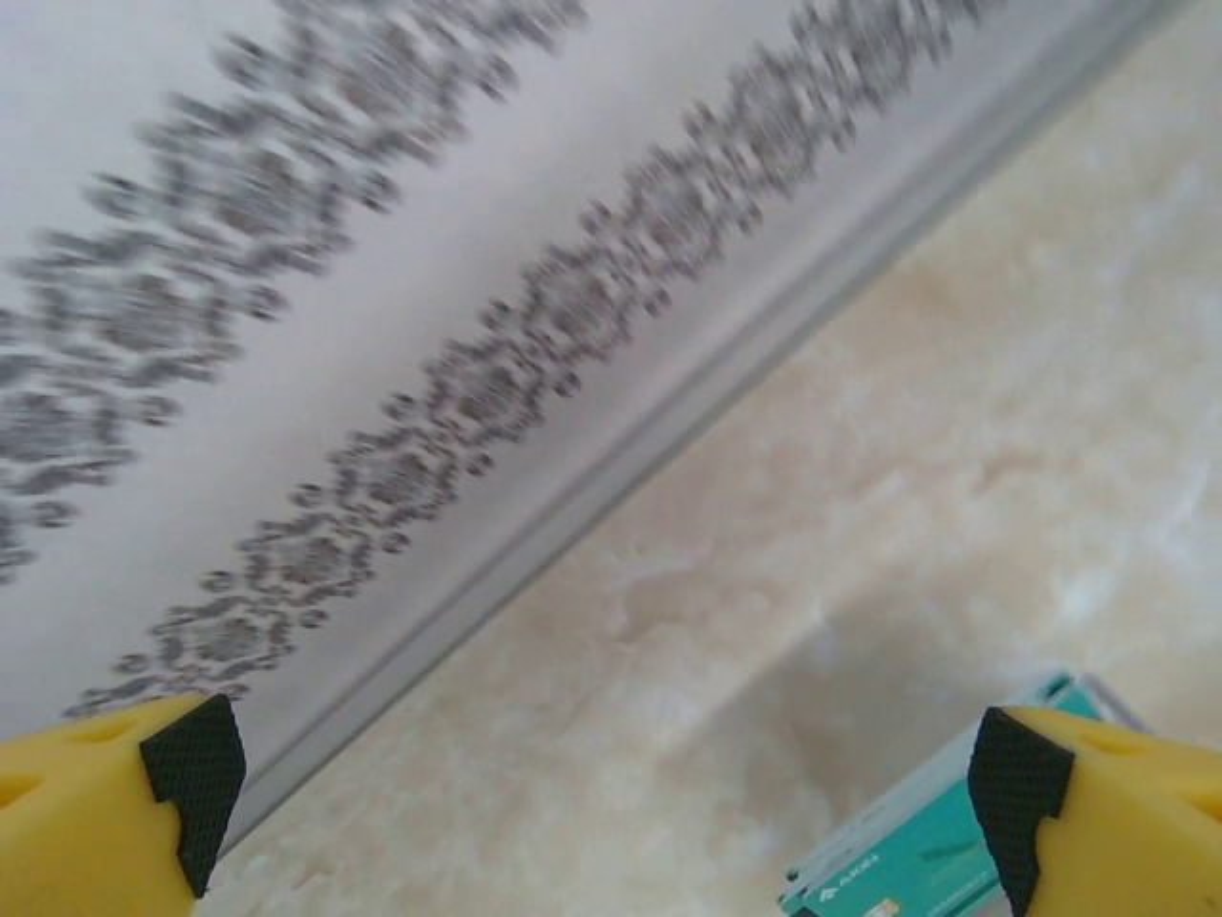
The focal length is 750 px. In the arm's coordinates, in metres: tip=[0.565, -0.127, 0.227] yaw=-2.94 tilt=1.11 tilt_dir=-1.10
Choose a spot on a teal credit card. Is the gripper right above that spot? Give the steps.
Teal credit card: at (909, 858)
Spot straight below the gripper: (846, 849)
Error right in the picture ≈ 0.013 m
Error up in the picture ≈ -0.002 m
Picture right, in the arm's axes = (cos(yaw), sin(yaw)) = (cos(-2.94), sin(-2.94)) = (-0.980, -0.200)
Picture up, in the arm's axes = (-sin(yaw), cos(yaw)) = (0.200, -0.980)
Move = error right × picture right + error up × picture up = 0.013 × (-0.980, -0.200) + (-0.002) × (0.200, -0.980) = (-0.013, -0.001) m
New position = tip + move = (0.565, -0.127) + (-0.013, -0.001) = (0.552, -0.128) m
Distance to move = √((-0.013)² + (-0.001)²) = 0.013 m
Lined up (within 0.02 m)? 0.013 < 0.02, so yes
